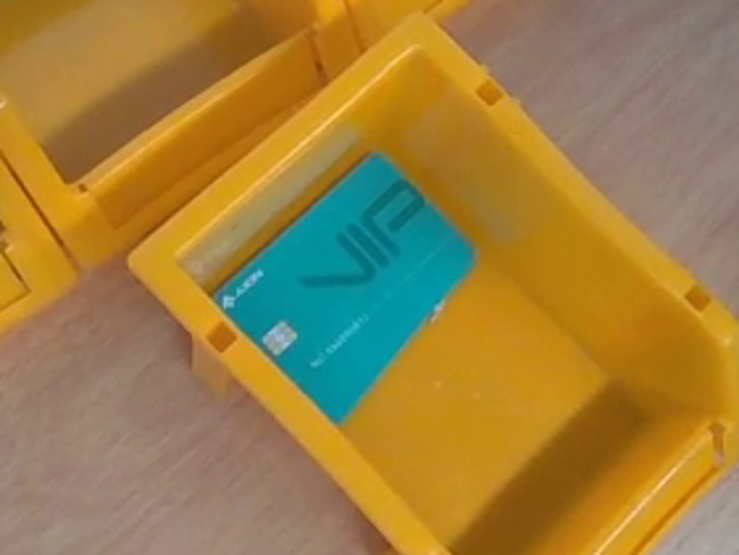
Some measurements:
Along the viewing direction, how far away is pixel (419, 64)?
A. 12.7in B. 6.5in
A
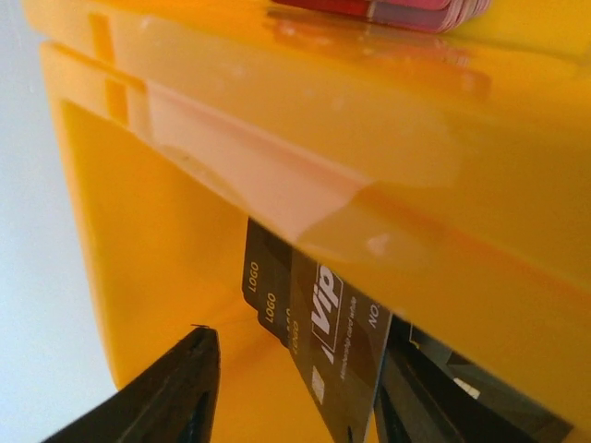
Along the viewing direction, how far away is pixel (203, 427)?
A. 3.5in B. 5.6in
A
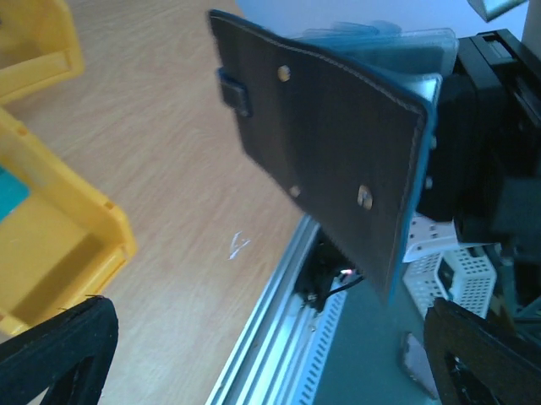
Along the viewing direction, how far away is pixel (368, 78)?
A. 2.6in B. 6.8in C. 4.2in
C
